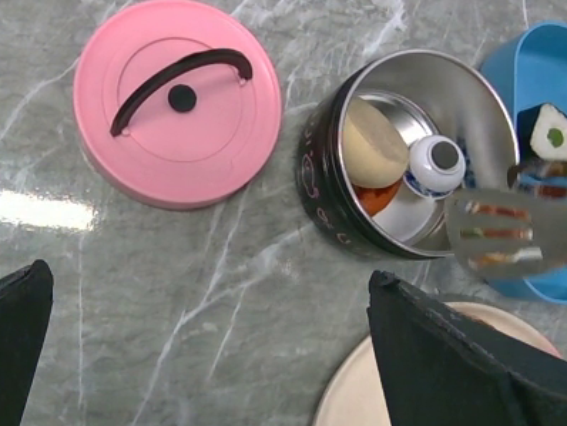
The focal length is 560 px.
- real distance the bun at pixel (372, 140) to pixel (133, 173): 5 inches
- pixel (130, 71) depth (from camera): 12 inches
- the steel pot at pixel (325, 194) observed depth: 12 inches
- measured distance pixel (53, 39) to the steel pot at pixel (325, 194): 7 inches
